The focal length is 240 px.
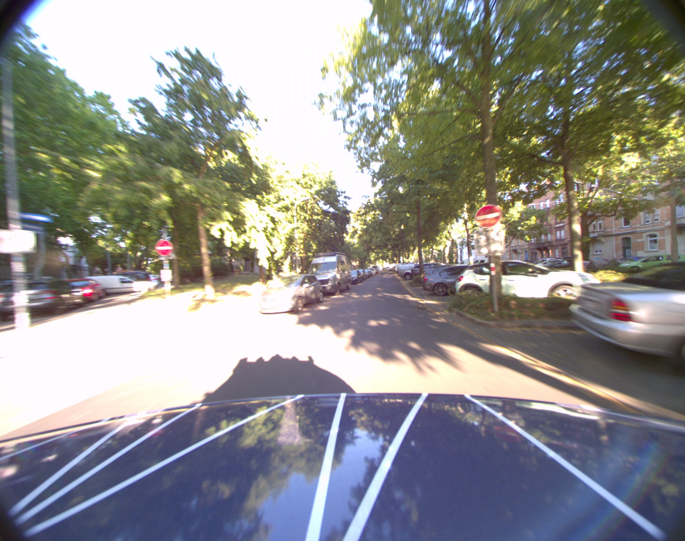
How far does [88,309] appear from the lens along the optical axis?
11.4m

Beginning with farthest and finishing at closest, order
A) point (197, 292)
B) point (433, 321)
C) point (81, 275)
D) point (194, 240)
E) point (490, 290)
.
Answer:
point (81, 275), point (197, 292), point (194, 240), point (433, 321), point (490, 290)

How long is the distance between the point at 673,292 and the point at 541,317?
2.64m

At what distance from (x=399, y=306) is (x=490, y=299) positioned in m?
4.29

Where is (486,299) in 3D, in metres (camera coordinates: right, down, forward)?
(4.03, 0.76, 6.80)

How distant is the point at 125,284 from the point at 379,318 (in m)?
21.6

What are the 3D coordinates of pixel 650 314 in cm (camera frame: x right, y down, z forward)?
(376, 50, 295)

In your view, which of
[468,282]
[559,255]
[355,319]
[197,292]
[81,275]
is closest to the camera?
[355,319]

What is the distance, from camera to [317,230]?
22.5 m

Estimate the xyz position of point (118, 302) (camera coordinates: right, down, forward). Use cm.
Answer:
(-1303, 166, 1389)

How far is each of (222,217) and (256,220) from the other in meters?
3.48

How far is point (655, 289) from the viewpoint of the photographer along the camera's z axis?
11.6ft

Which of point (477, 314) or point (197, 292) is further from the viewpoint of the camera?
point (197, 292)

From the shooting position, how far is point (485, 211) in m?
6.22

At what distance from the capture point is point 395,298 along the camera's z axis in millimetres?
13116

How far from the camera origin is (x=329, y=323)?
24.9 feet

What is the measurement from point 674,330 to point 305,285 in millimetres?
10506

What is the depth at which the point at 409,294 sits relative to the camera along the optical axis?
47.6ft

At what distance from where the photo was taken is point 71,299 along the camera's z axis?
36.2ft

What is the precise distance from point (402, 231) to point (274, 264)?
16710 mm

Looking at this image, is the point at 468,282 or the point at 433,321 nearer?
the point at 433,321

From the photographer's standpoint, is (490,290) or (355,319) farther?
(355,319)

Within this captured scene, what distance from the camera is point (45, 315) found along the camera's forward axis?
11.2 meters
